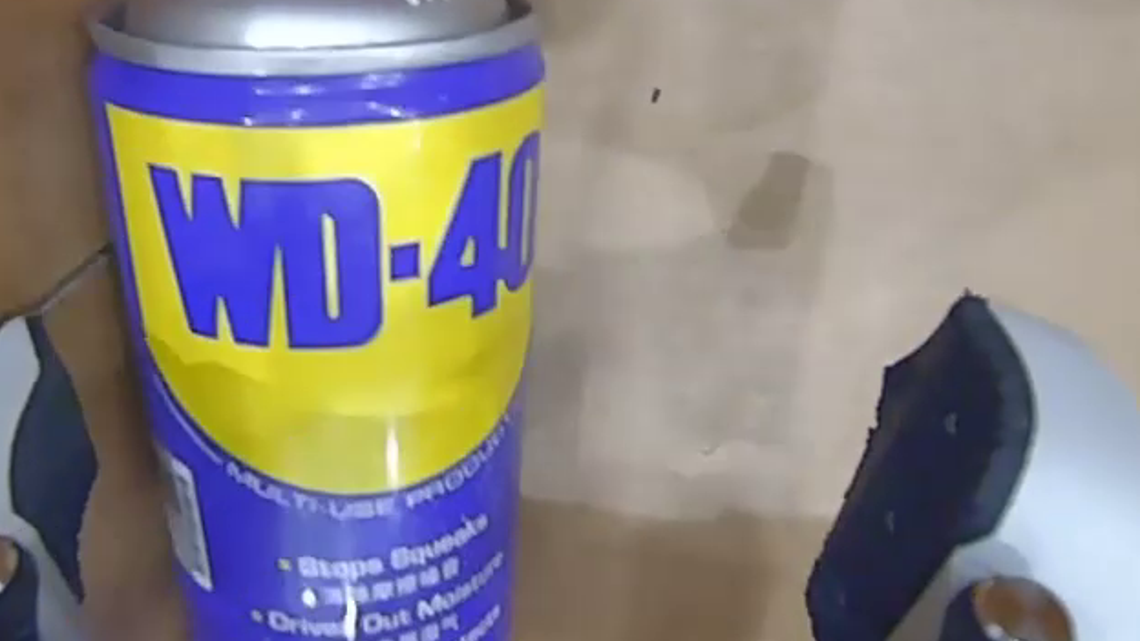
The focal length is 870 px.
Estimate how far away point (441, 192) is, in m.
0.105
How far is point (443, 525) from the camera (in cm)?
12.8
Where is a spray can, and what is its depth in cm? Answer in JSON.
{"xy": [318, 92], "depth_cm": 9.8}
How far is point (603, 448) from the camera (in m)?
0.189
